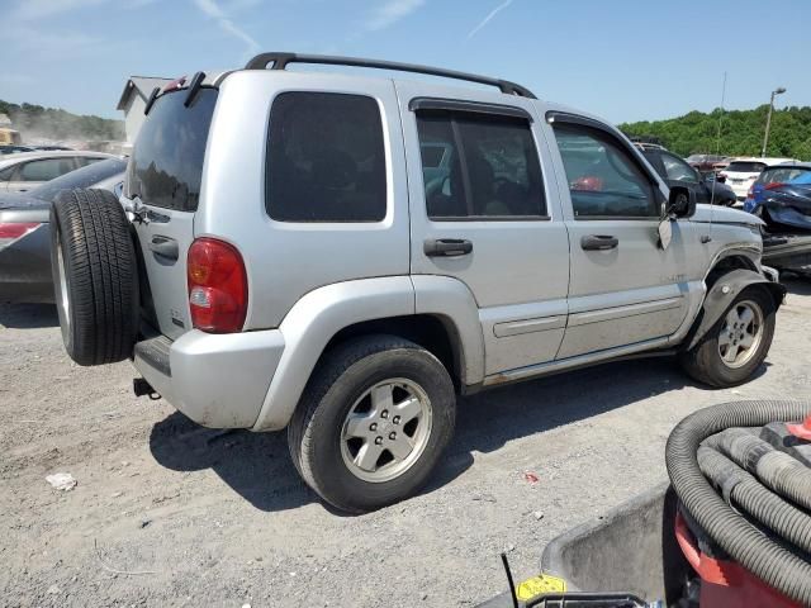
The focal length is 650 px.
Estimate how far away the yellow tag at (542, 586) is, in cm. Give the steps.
Edges: (516, 592), (565, 580)
Real size ≈ 14.0 cm
Size in the image = √((565 - 516)² + (592 - 580)²) = 50 px
Depth = focal length · real size / size in the image = 650 · 14.0 / 50 = 182.0 cm
